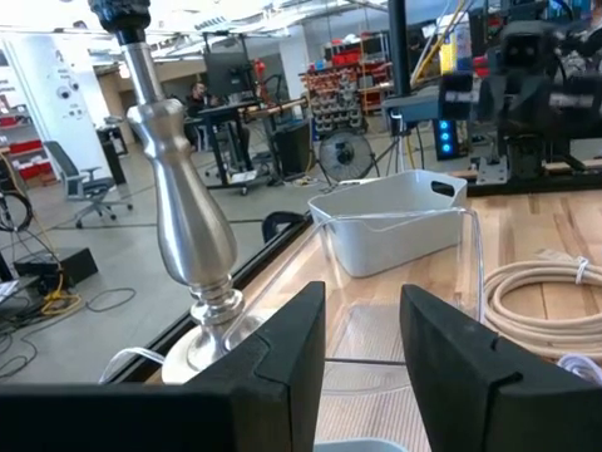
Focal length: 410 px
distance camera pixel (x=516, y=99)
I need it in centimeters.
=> 48.0cm
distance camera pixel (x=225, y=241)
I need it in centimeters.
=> 36.5cm
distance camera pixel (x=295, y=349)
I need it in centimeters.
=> 6.9cm
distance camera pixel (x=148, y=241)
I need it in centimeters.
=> 373.9cm
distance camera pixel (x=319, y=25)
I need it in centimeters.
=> 491.8cm
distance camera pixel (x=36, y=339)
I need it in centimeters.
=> 254.4cm
